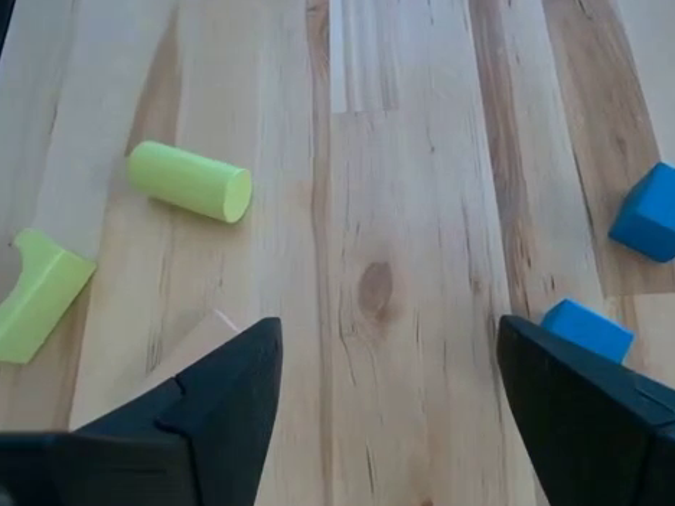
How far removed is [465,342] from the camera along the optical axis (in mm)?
223

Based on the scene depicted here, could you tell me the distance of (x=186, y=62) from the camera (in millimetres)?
302

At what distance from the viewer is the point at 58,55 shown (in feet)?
1.04

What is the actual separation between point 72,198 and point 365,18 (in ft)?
0.69

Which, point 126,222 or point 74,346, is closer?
point 74,346

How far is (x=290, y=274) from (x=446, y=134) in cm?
11.7

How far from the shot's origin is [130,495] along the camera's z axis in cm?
4.8

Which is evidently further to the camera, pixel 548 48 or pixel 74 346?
pixel 548 48

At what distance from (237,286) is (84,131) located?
14.7cm

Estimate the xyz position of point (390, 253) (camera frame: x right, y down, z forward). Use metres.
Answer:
(0.027, 0.000, 0.243)

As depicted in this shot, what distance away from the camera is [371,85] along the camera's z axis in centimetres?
27.9

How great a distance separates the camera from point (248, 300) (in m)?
0.24

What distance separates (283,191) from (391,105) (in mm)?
81

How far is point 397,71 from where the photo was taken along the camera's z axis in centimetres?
28.0

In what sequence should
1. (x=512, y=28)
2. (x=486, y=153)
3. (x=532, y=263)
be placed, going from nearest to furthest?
1. (x=532, y=263)
2. (x=486, y=153)
3. (x=512, y=28)

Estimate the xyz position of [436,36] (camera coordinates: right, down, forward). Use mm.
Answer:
(61, -133, 286)

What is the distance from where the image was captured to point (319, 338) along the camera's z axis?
0.23 m

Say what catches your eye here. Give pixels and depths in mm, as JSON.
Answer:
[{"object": "green cylinder", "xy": [191, 180], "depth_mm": 243}]
